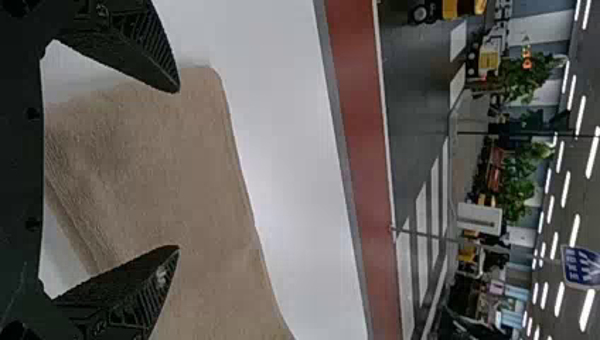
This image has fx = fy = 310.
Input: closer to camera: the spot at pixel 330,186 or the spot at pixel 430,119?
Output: The spot at pixel 330,186.
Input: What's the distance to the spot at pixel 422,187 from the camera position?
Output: ~4.59 m.
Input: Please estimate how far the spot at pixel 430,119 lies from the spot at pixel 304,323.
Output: ~4.80 m.
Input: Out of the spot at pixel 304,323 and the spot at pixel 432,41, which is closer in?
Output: The spot at pixel 304,323.
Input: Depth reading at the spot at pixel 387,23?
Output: ~2.98 m.
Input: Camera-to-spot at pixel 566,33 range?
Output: ~10.02 m.
